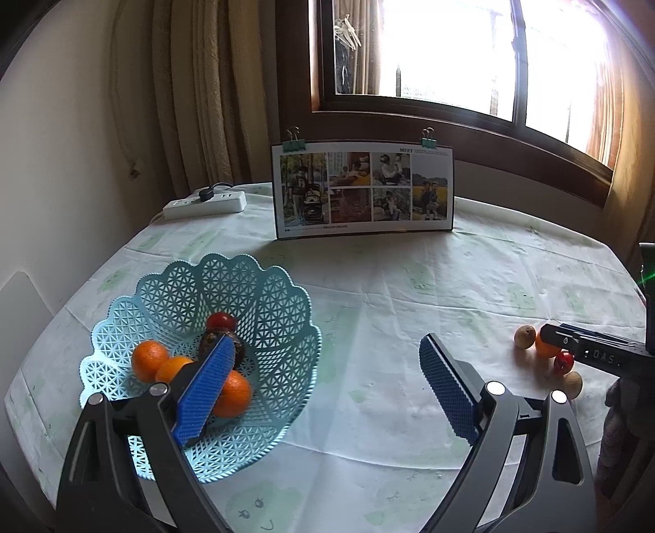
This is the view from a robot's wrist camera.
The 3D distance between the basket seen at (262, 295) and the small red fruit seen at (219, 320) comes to 4.7 centimeters.
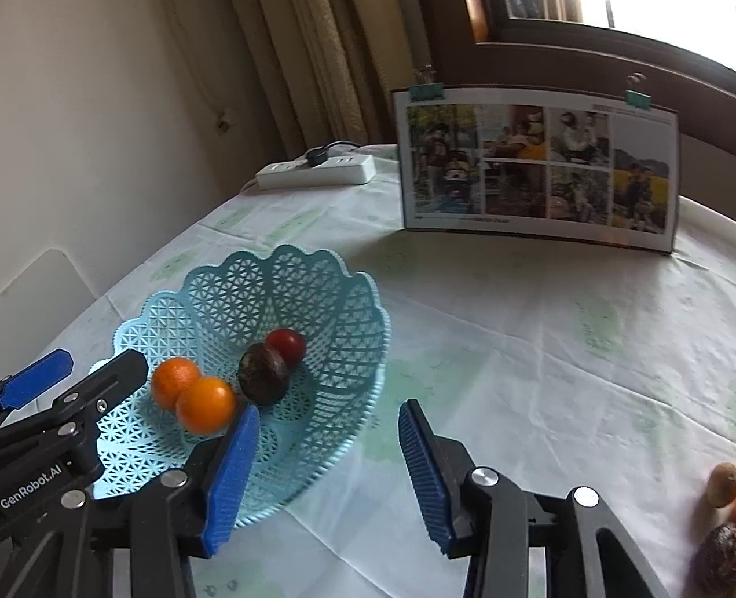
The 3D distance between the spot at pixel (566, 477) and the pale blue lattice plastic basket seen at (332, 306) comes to 18.3 centimeters.
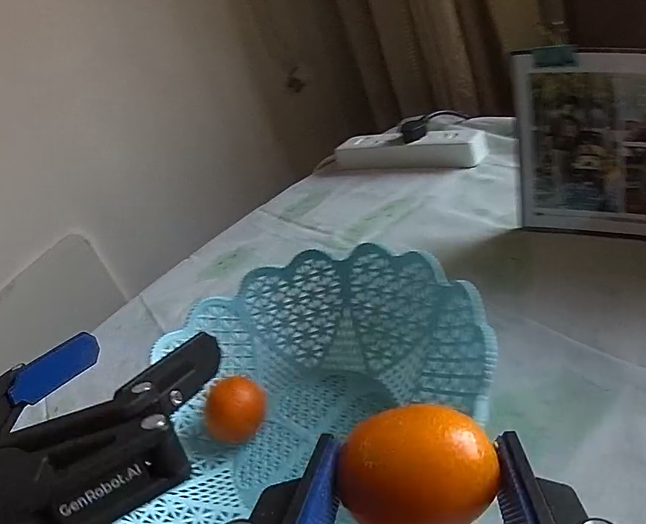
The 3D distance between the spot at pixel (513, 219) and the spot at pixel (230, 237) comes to 31.5 centimeters.
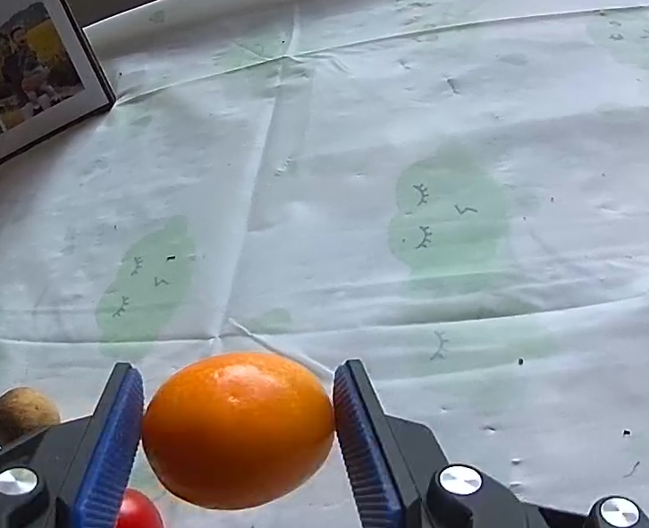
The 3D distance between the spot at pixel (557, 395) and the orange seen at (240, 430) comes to 9.2 centimeters.
